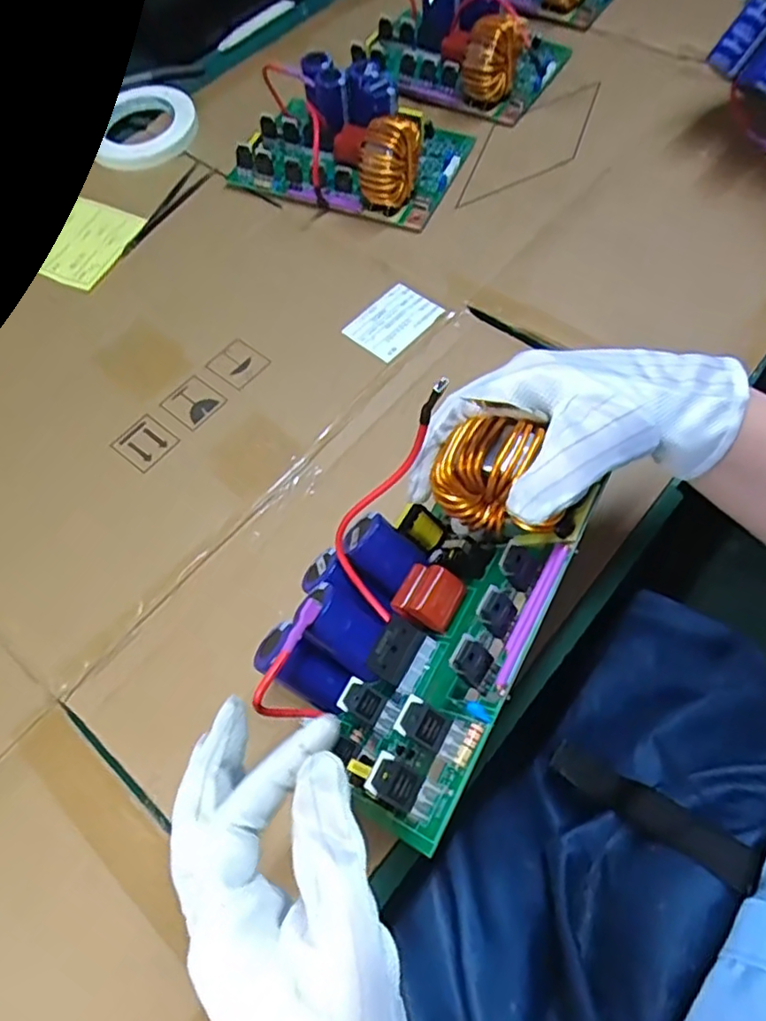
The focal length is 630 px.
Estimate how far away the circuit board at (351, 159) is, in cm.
55.9
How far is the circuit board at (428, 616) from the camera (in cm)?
30.1
